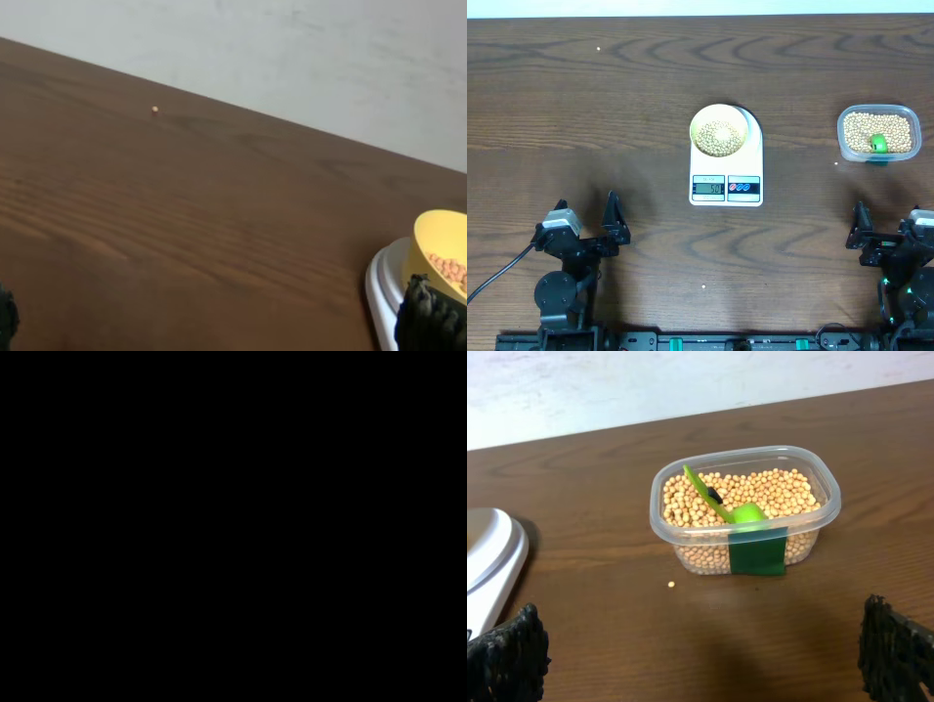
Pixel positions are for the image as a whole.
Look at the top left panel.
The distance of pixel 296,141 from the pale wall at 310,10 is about 17.5 cm.
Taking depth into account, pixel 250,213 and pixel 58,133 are 21.1 cm apart.
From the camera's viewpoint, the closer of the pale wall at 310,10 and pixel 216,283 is pixel 216,283.
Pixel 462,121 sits 63.0 cm from the camera.
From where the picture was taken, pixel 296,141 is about 57.6 cm away.
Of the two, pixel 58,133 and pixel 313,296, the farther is pixel 58,133.
